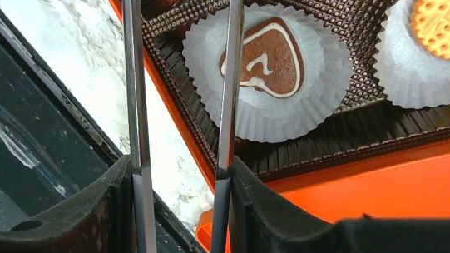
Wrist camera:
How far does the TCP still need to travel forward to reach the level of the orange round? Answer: Estimated 6.0 centimeters.
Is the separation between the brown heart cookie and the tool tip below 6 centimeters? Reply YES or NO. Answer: NO
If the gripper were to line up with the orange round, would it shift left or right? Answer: Right, I think.
